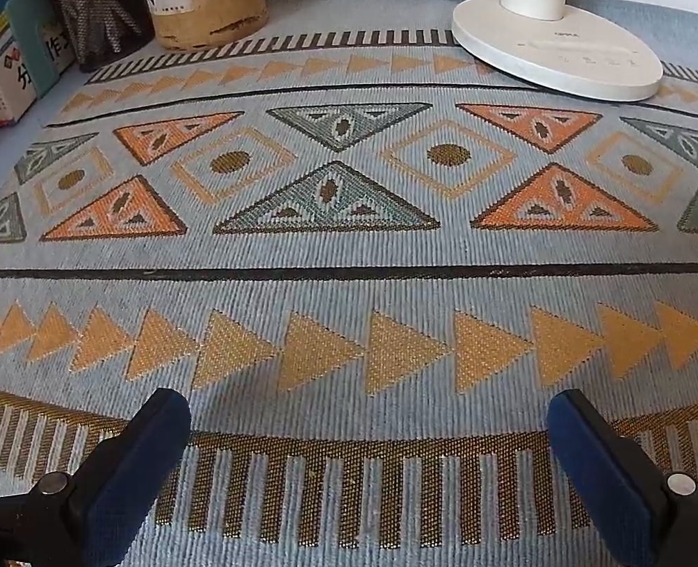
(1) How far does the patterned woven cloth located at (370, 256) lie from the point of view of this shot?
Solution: ~151 millimetres
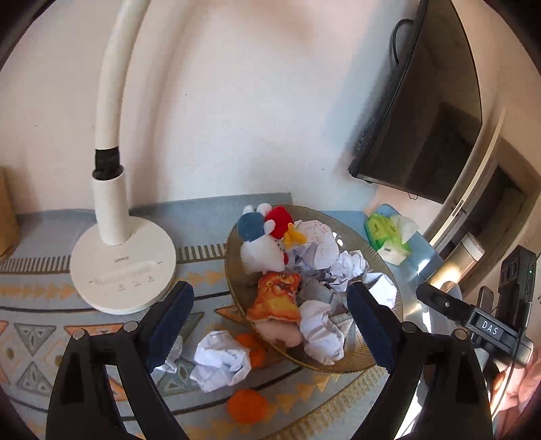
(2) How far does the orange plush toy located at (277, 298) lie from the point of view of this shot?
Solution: ~204 millimetres
